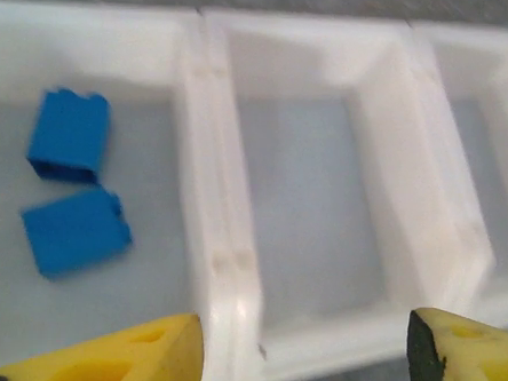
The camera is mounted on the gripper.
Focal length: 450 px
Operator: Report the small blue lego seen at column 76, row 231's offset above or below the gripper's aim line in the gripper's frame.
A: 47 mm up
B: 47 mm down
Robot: B
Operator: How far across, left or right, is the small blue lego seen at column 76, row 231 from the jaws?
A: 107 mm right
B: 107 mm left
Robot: B
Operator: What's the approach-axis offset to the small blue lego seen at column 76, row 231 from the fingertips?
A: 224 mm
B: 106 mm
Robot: B
